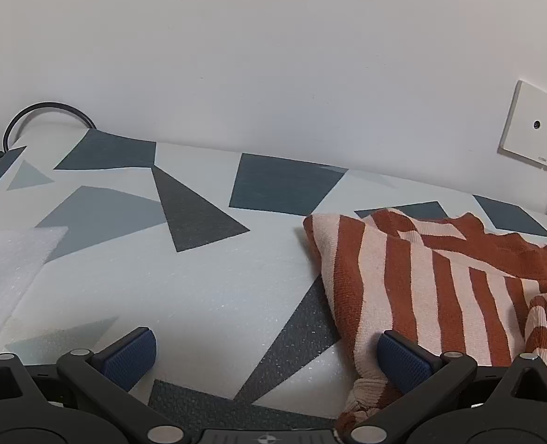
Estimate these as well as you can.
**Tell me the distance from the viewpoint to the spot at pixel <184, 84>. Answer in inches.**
Somewhere near 12.8 in.

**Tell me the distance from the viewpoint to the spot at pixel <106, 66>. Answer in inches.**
Somewhere near 12.4 in.

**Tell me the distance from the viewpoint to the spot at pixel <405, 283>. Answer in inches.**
Somewhere near 7.1 in.

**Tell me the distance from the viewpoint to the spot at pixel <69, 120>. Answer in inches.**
Somewhere near 13.5 in.

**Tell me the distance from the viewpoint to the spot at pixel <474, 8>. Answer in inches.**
Somewhere near 10.2 in.

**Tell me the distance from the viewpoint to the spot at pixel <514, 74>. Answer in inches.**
Somewhere near 11.2 in.

